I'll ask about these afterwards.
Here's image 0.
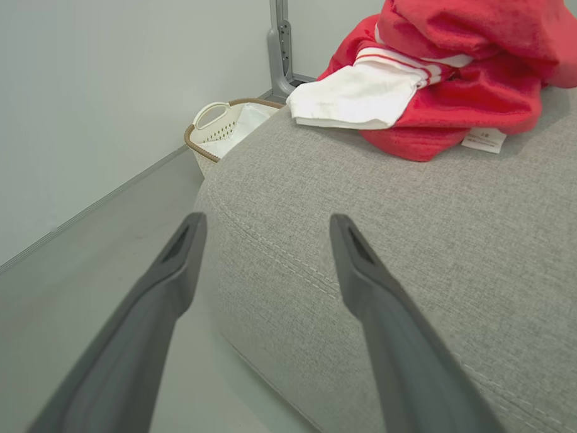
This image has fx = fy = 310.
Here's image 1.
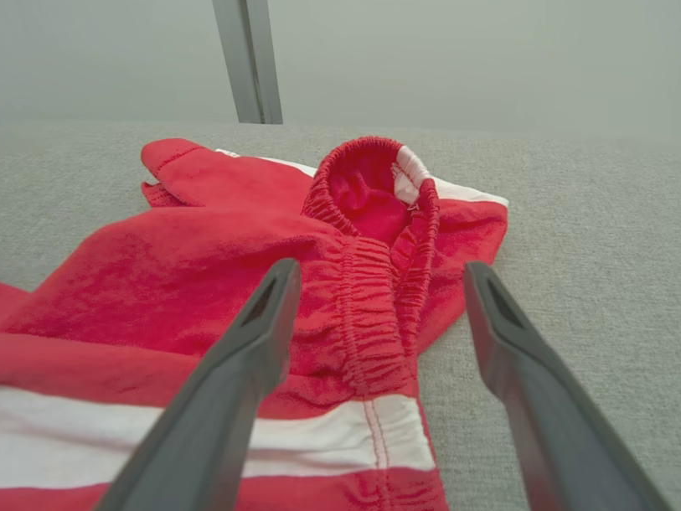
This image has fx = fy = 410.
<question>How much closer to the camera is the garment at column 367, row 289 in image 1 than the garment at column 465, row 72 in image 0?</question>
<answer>6.2cm.</answer>
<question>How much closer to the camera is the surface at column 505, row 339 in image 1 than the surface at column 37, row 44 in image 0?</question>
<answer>33.5cm.</answer>
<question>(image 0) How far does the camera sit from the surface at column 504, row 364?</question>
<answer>Roughly 15.6cm.</answer>
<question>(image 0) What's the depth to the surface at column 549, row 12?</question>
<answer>Roughly 18.5cm.</answer>
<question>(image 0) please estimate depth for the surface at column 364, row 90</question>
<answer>Roughly 23.5cm.</answer>
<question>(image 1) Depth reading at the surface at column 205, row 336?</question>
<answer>Roughly 16.6cm.</answer>
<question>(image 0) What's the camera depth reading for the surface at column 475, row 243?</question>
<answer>Roughly 19.1cm.</answer>
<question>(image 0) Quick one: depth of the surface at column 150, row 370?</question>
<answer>Roughly 6.5cm.</answer>
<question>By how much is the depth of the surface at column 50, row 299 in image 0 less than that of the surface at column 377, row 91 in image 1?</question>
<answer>16.3cm.</answer>
